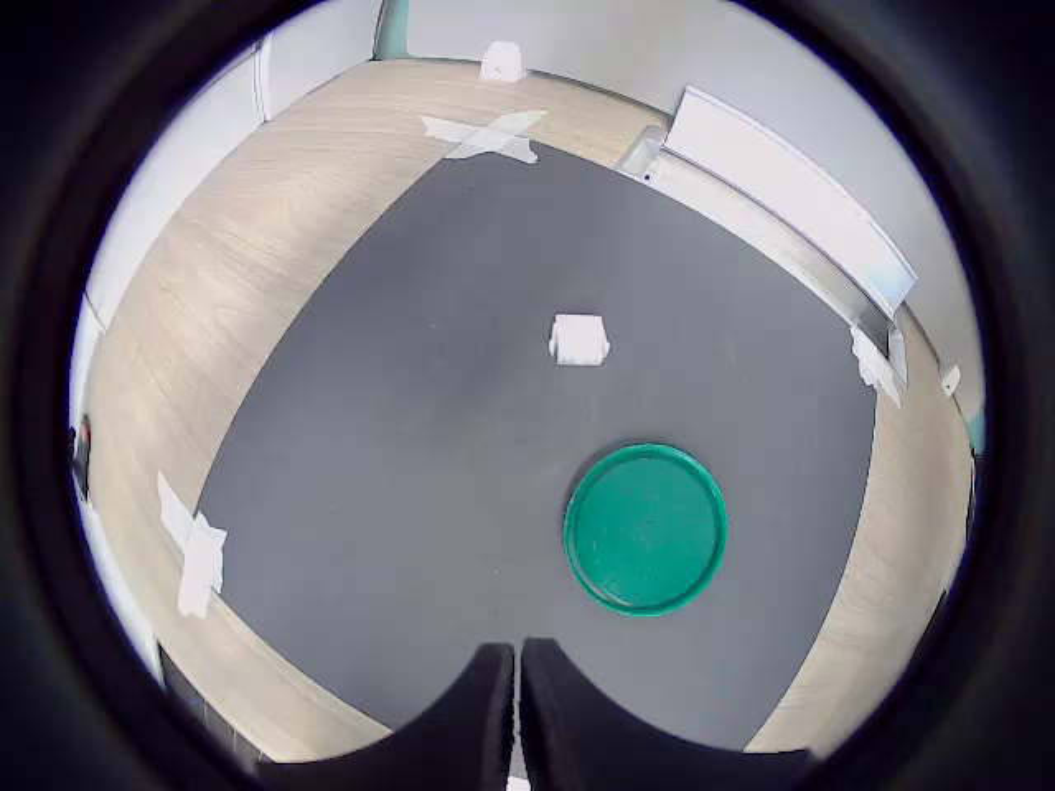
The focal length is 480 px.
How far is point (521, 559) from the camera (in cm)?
21.0
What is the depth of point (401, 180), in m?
0.285
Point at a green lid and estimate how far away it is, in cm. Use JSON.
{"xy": [643, 529], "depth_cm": 21.7}
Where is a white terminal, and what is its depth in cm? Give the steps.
Position in the image: (577, 341)
Opposite edges: (549, 339), (609, 341)
Size in pixels = √((609 − 549)² + (341 − 339)²) = 60 px
Real size ≈ 3.1 cm
Depth = focal length × real size / size in pixels = 480 × 3.1 / 60 = 24.8 cm
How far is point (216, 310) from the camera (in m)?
0.239
